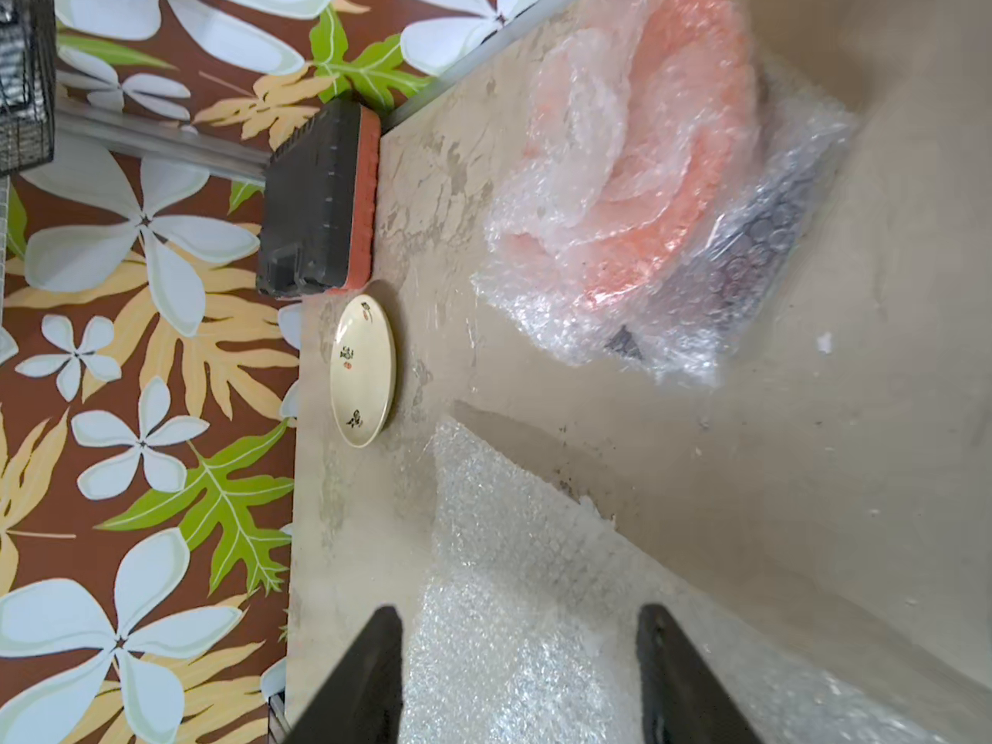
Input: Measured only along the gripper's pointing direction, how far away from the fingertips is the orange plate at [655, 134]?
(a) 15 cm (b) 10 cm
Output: a
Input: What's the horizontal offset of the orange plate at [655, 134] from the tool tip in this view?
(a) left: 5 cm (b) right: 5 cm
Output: b
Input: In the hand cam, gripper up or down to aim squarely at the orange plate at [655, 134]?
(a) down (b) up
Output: b
